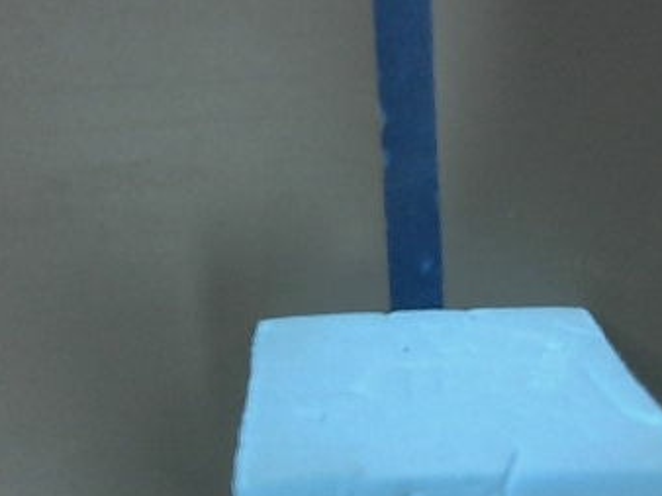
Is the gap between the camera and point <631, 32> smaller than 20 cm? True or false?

true

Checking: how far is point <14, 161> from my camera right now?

16.8 cm, roughly.

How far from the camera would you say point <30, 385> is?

I'd say 18.1 cm.

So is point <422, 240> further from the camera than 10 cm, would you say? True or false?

true

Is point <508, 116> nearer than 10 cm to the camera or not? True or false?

false

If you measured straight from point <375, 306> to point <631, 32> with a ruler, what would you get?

That's roughly 6.9 cm.

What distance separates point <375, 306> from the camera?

Maybe 17.6 cm.

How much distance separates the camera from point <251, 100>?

Its depth is about 16.4 cm.

